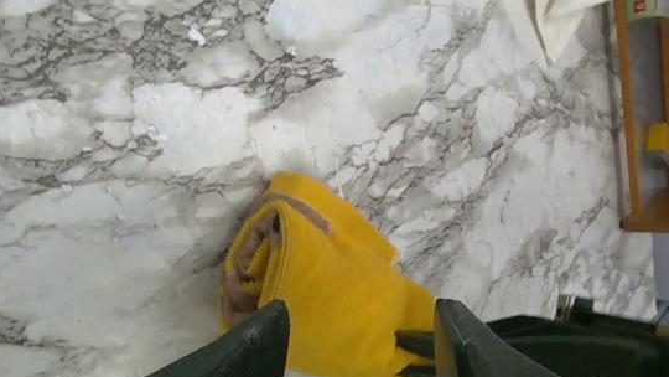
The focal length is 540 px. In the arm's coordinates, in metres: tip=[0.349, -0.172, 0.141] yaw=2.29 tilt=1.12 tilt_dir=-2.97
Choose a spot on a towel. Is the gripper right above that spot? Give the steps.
Towel: pixel (310, 258)
Spot straight below the gripper: (151, 286)
Gap right in the picture: about 0.045 m
Gap up in the picture: about 0.011 m
Picture right, in the arm's axes = (cos(yaw), sin(yaw)) = (cos(2.29), sin(2.29)) = (-0.659, 0.752)
Picture up, in the arm's axes = (-sin(yaw), cos(yaw)) = (-0.752, -0.659)
Move = gap right * picture right + gap up * picture up = 0.045 * (-0.659, 0.752) + 0.011 * (-0.752, -0.659) = (-0.038, 0.027) m
Target = tip + move = (0.349, -0.172) + (-0.038, 0.027) = (0.311, -0.145) m
Length of the move = sqrt((-0.038)^2 + 0.027^2) = 0.047 m
Lined up (within 0.02 m)? 0.047 >= 0.02, so no
